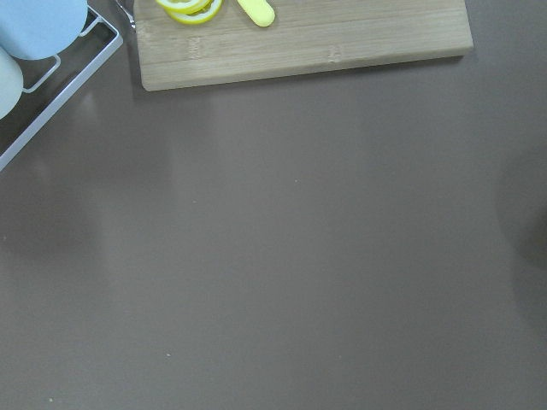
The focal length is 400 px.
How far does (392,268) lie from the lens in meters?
0.386

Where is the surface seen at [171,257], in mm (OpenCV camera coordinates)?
(-96, 47, 373)

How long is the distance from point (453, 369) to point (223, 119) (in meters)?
0.328

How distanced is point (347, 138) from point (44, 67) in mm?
296

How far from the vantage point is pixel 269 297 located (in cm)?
37.6

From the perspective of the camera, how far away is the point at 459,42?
15.59 inches

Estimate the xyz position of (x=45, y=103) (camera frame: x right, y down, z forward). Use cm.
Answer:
(-21.5, -9.8, 37.4)

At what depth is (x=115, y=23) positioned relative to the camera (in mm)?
391

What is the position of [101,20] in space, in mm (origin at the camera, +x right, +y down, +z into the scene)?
(-166, -179, 381)

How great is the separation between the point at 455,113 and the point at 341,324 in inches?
9.53

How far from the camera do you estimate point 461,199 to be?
1.303 feet

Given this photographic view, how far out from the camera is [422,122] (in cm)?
40.2

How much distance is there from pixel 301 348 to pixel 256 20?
31.2 centimetres

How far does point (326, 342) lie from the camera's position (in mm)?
375

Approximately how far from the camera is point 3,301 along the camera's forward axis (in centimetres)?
36.0

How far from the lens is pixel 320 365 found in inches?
14.66

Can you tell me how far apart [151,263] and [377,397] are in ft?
0.807

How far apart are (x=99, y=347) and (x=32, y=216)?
0.447 ft
